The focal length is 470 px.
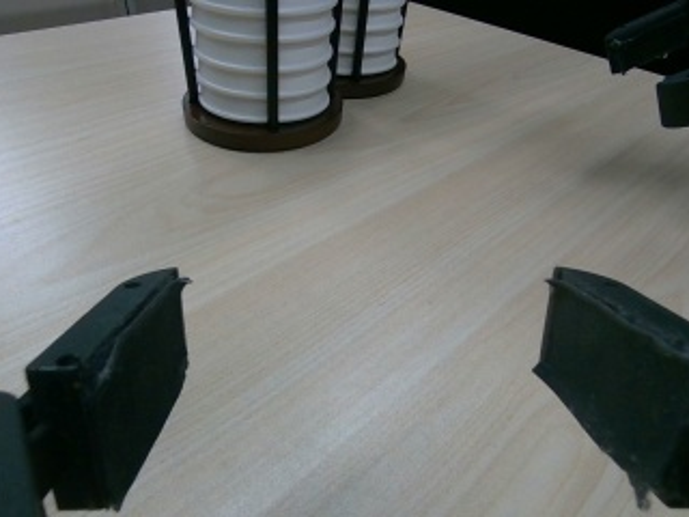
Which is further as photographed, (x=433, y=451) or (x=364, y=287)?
(x=364, y=287)

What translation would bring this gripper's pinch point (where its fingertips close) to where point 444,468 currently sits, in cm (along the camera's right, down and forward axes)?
(2.3, 5.6, 2.6)

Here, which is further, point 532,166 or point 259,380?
point 532,166

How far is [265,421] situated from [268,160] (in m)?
0.16

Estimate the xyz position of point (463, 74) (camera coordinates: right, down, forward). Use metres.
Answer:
(0.102, -0.158, 0.404)

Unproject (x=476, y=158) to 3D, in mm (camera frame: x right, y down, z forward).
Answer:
(81, -62, 289)

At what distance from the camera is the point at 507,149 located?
0.30 m

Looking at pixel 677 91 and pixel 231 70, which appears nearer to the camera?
pixel 677 91

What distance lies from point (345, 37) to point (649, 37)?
18.0 cm

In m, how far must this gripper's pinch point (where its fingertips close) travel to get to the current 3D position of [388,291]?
0.08

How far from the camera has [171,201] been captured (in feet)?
0.76

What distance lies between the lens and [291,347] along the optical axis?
0.552 ft

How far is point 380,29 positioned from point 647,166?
0.20 metres

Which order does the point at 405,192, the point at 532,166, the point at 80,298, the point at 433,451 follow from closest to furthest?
the point at 433,451, the point at 80,298, the point at 405,192, the point at 532,166

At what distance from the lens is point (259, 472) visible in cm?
13.3

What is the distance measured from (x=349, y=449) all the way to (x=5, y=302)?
0.14 meters

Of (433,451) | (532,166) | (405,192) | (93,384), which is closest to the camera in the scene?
(93,384)

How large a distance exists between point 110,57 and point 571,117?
369mm

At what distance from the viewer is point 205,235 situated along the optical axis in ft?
0.70

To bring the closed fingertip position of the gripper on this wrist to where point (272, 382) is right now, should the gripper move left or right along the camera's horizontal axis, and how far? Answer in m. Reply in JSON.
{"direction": "left", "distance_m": 0.030}

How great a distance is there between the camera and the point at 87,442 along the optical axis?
0.06m

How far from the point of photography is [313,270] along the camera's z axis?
7.90 inches

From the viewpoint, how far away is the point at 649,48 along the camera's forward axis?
26.4 cm

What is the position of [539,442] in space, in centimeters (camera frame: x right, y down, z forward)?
(6.1, 5.7, 14.7)

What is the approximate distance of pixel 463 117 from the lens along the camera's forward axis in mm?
335

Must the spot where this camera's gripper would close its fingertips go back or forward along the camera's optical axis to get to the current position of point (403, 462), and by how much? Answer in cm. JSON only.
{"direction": "forward", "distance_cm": 2.6}

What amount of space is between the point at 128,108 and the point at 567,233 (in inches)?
11.07
